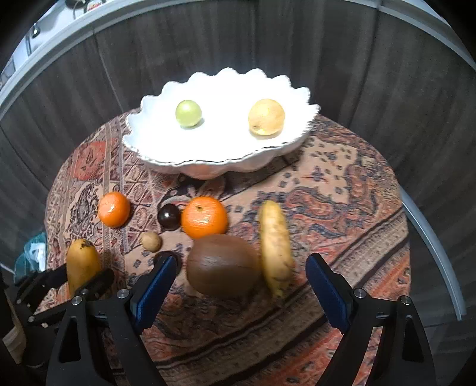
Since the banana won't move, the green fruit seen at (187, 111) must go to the right in the image to meet it.
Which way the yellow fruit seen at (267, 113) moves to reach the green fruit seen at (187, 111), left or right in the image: left.
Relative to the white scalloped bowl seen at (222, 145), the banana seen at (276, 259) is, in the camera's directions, 2 inches to the right, 5 inches down and 4 inches back.
